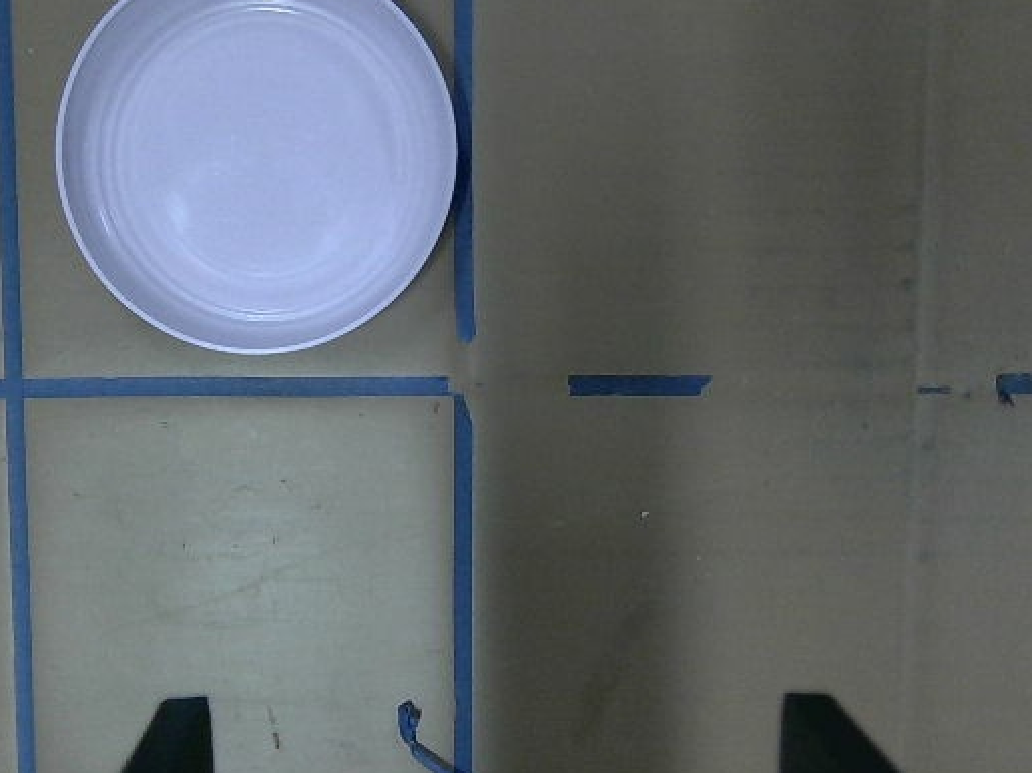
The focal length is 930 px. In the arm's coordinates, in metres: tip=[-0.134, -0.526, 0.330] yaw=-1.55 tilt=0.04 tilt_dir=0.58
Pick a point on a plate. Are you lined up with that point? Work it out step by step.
Plate: at (255, 117)
Where the gripper would land: (467, 434)
Gap right in the image ≈ -0.109 m
Gap up in the image ≈ 0.167 m
Image right, in the arm's axes = (cos(yaw), sin(yaw)) = (cos(-1.55), sin(-1.55)) = (0.021, -1.000)
Image up, in the arm's axes = (-sin(yaw), cos(yaw)) = (1.000, 0.021)
Move = gap right · image right + gap up · image up = -0.109 · (0.021, -1.000) + 0.167 · (1.000, 0.021) = (0.165, 0.113) m
Target = tip + move = (-0.134, -0.526) + (0.165, 0.113) = (0.031, -0.413) m
Distance to move = √(0.165² + 0.113²) = 0.200 m
Lined up (within 0.02 m)? 0.200 ≥ 0.02, so no
